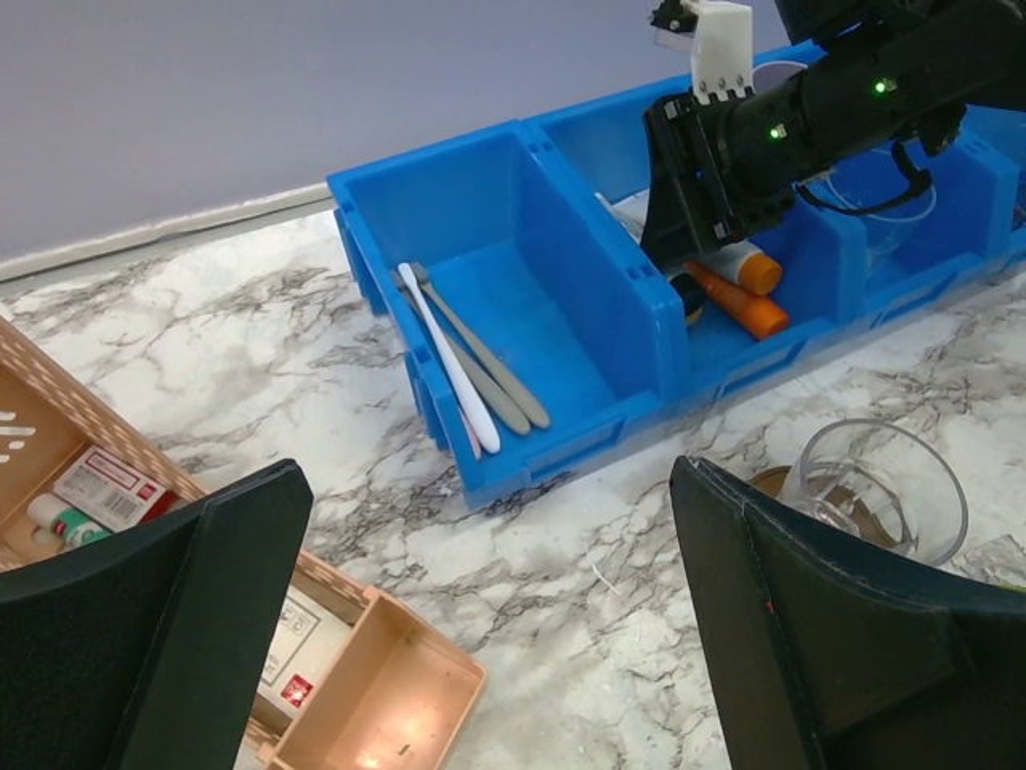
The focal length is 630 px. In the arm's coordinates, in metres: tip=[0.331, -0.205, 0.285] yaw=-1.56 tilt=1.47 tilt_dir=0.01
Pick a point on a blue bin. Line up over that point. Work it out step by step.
Blue bin: at (492, 207)
Spot straight below the gripper: (491, 678)
Error right in the image ≈ -0.005 m
Error up in the image ≈ 0.346 m
Image right, in the arm's axes = (cos(yaw), sin(yaw)) = (cos(-1.56), sin(-1.56)) = (0.011, -1.000)
Image up, in the arm's axes = (-sin(yaw), cos(yaw)) = (1.000, 0.011)
Move = error right · image right + error up · image up = -0.005 · (0.011, -1.000) + 0.346 · (1.000, 0.011) = (0.346, 0.009) m
Target = tip + move = (0.331, -0.205) + (0.346, 0.009) = (0.677, -0.196) m
Distance to move = √(0.346² + 0.009²) = 0.346 m
Lined up before the move (within 0.02 m)? 0.346 ≥ 0.02, so no
